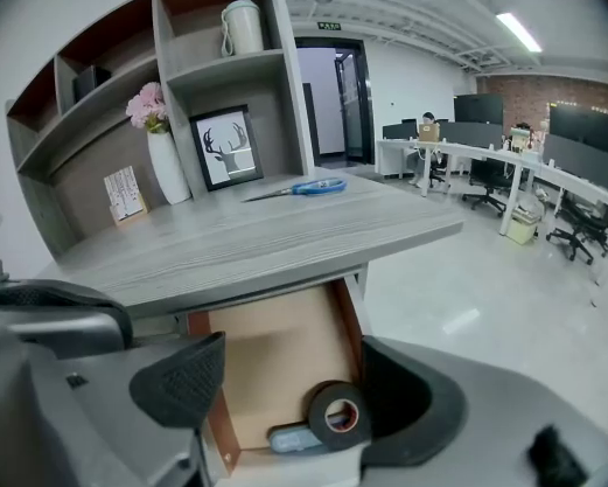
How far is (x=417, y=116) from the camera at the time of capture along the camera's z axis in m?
2.725

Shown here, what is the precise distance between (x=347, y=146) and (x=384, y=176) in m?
1.000

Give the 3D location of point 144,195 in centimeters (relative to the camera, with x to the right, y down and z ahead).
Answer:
(-47.8, -15.0, 40.3)

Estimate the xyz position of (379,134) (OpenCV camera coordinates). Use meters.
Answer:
(1.420, -2.005, 2.869)

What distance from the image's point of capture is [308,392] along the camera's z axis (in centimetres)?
17.6

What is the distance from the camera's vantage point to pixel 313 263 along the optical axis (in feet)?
0.336

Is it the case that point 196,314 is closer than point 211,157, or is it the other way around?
point 196,314

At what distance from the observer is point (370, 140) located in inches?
116.66

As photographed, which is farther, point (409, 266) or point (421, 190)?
point (421, 190)

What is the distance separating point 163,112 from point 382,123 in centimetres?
360.7

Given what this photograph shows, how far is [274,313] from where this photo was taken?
0.696 ft

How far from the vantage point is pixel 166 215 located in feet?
0.958

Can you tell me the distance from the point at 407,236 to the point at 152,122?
501mm

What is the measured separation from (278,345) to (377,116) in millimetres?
3754

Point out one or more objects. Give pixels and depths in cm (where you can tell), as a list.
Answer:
- black tape roll (335,412)
- open drawer (275,348): 19.5 cm

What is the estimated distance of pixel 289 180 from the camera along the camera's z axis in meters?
0.356

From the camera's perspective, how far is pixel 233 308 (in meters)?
0.208

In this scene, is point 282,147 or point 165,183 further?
point 282,147
